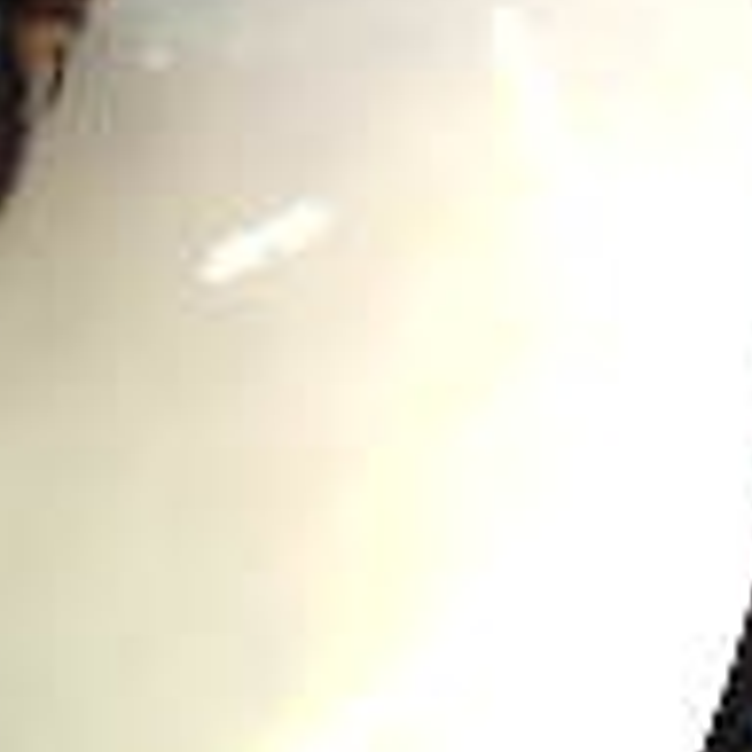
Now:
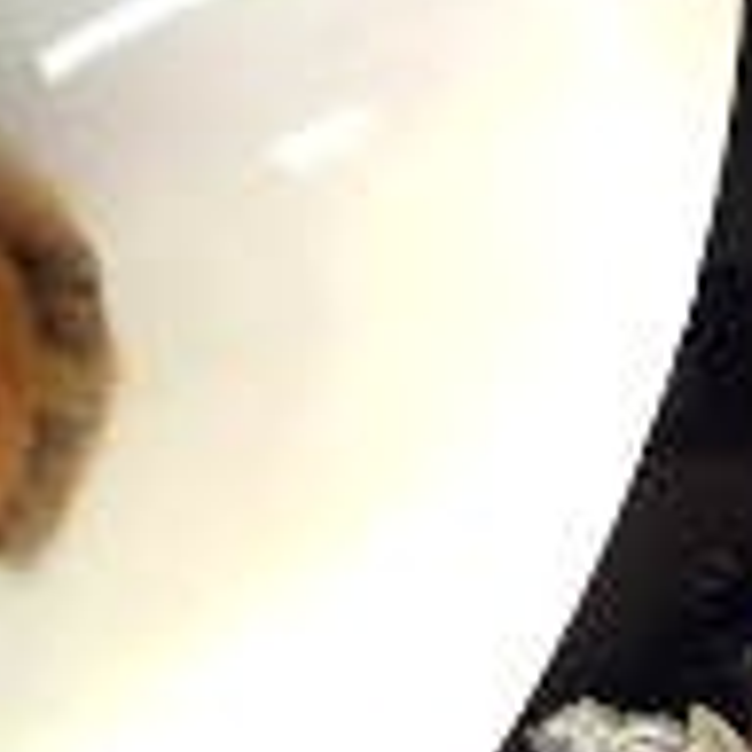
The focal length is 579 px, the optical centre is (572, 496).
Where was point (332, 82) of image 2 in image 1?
[307, 303]
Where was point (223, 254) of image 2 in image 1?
[157, 588]
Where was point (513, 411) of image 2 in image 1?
[570, 728]
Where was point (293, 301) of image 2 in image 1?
[271, 646]
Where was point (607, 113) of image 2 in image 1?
[682, 326]
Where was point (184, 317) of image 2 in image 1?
[112, 679]
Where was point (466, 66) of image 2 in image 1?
[504, 271]
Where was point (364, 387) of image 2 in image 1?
[380, 742]
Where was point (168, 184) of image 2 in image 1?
[59, 479]
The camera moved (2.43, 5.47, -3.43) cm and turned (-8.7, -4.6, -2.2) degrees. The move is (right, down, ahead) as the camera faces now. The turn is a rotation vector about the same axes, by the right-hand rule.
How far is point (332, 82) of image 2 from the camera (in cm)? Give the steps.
Match in image 1: (307, 303)
Lens distortion: too large to triangulate
Depth: about 11.1 cm
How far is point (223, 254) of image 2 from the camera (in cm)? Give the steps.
Match in image 1: (157, 588)
Lens distortion: too large to triangulate
Depth: about 11.4 cm
